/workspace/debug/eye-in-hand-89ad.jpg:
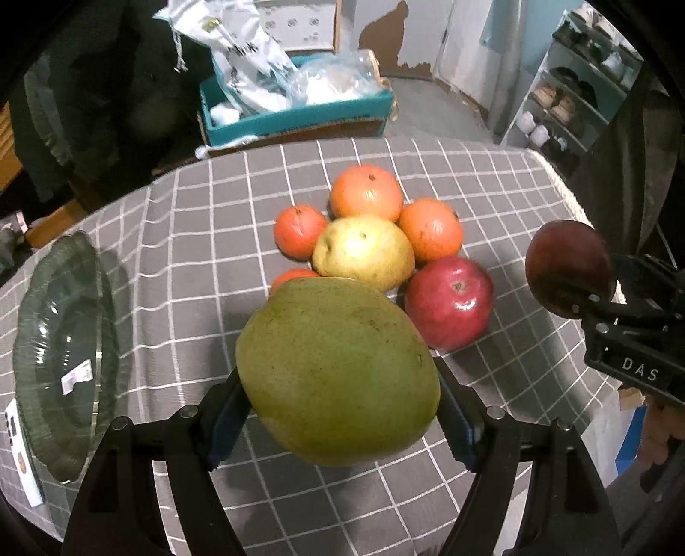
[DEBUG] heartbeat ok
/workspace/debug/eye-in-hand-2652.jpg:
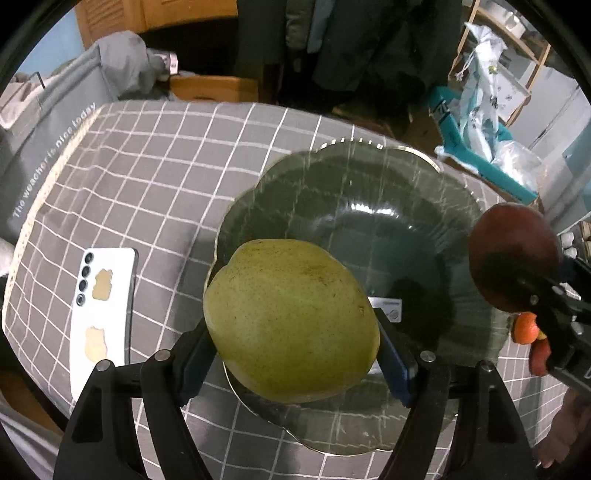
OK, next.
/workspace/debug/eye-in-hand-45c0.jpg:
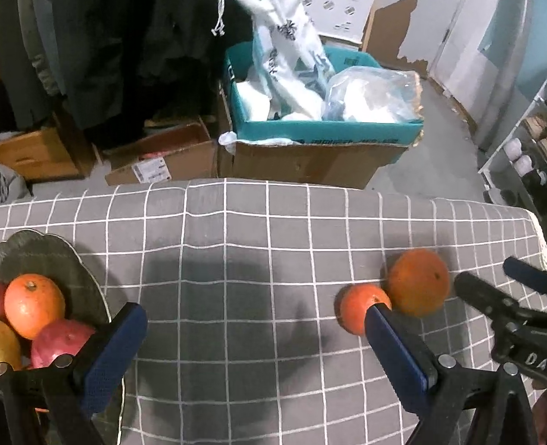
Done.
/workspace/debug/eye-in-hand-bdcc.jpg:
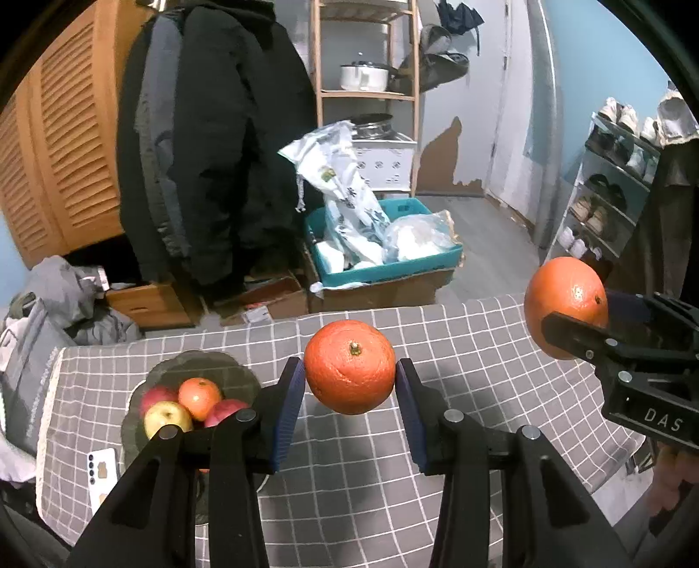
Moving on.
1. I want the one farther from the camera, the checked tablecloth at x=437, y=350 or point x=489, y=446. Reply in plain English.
The checked tablecloth at x=437, y=350, it's more distant.
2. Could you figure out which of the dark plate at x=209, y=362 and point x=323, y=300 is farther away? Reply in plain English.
Point x=323, y=300.
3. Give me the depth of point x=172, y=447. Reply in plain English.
It's about 54 millimetres away.
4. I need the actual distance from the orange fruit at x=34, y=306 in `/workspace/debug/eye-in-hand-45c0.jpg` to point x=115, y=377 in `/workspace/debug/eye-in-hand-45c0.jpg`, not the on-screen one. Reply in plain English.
Roughly 156 millimetres in a straight line.
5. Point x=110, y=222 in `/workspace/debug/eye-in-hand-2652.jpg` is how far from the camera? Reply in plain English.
Looks like 183 millimetres.
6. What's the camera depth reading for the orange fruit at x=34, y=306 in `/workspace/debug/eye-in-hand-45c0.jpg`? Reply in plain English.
It's about 140 millimetres away.
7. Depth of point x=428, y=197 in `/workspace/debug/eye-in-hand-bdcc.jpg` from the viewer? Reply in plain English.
It's 1683 millimetres away.
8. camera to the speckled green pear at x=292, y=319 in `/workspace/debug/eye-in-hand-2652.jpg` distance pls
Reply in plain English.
Looks like 68 millimetres.
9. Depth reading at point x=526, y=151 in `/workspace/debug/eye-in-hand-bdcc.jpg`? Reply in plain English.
The depth is 1274 millimetres.
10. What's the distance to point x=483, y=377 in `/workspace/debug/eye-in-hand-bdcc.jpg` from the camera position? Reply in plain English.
Its depth is about 366 millimetres.
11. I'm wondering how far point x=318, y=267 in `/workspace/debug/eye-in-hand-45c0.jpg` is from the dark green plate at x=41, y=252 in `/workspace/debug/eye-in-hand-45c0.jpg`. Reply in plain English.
Somewhere around 285 millimetres.
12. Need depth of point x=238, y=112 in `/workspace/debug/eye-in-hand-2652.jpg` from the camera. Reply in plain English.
I'd say 223 millimetres.
